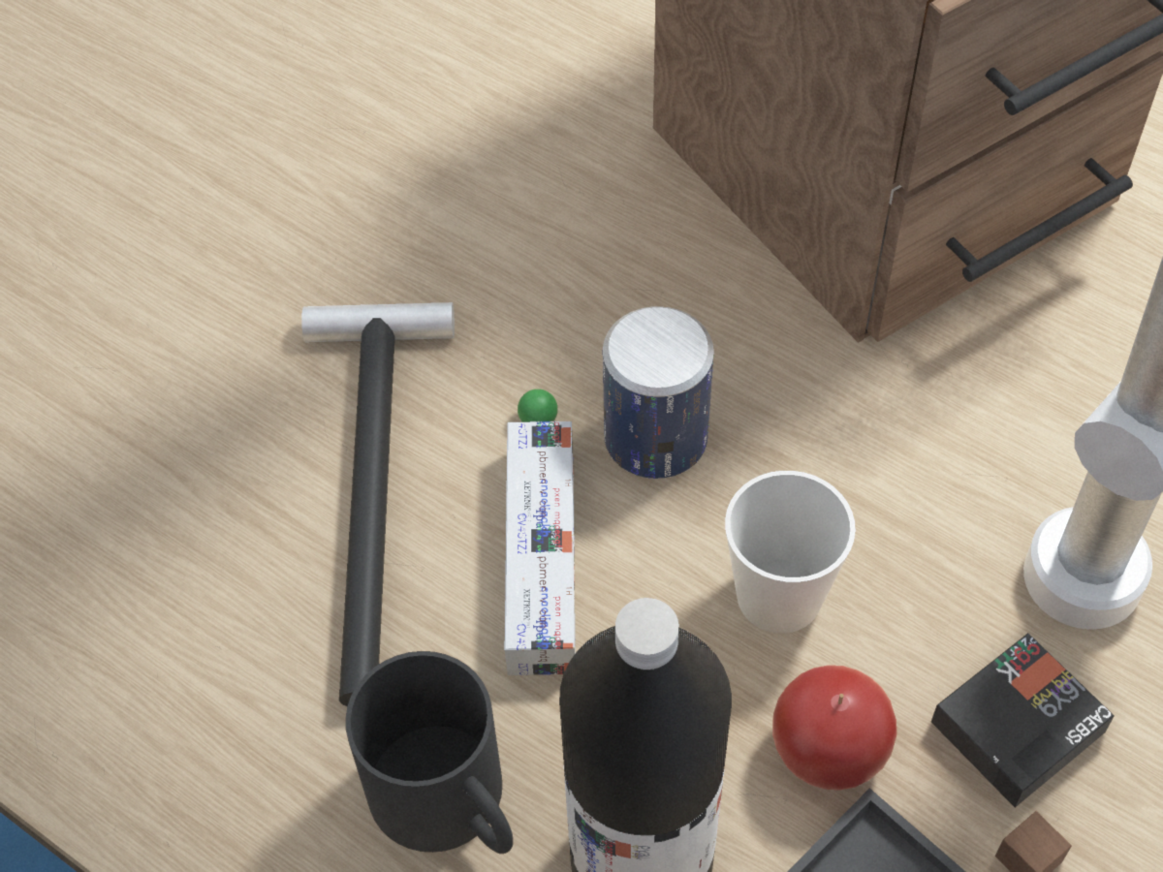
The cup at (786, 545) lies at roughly 1.2 m from the camera.
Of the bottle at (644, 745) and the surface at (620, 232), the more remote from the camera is the surface at (620, 232).
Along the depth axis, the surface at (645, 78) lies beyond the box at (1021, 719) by 0.4 m.
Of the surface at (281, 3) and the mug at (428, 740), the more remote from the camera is the surface at (281, 3).
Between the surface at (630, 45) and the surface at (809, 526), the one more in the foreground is the surface at (809, 526).
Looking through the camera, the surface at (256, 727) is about 1.2 m away.
